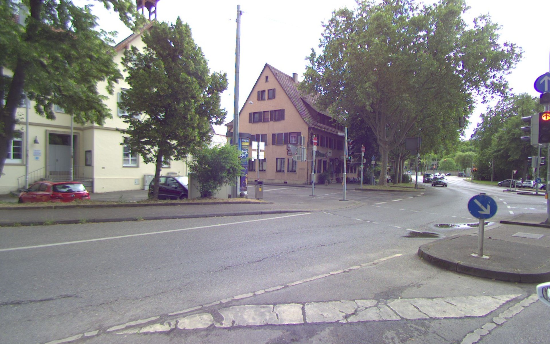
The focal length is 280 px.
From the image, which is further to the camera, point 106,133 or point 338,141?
point 338,141

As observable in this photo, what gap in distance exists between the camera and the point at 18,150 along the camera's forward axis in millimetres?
19266

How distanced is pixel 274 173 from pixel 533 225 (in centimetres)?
2750

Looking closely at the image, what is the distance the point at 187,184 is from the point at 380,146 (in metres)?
21.2

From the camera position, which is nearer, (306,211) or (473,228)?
(473,228)

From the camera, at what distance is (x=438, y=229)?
802 cm

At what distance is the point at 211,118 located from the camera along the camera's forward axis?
1156 cm

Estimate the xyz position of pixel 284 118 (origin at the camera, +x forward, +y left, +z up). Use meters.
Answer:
(33.77, -0.95, 6.37)

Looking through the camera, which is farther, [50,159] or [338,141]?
[338,141]

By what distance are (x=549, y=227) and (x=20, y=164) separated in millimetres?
27782

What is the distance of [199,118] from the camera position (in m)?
10.8

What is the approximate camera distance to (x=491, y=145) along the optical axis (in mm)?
62348

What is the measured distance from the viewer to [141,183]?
22.9m

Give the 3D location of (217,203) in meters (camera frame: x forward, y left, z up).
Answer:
(10.76, 2.28, -1.09)

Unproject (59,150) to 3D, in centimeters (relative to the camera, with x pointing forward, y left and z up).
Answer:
(2152, 1660, 171)

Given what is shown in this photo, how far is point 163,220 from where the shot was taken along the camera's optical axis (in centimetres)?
808

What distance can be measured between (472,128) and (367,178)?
199 feet

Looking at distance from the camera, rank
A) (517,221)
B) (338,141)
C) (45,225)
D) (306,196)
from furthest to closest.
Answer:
(338,141)
(306,196)
(517,221)
(45,225)

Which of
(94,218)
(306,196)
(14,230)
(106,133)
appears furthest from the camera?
(106,133)

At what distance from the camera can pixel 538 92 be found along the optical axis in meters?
8.41

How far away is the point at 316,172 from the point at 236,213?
86.1ft

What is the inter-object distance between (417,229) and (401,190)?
1812 cm

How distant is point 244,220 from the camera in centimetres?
845
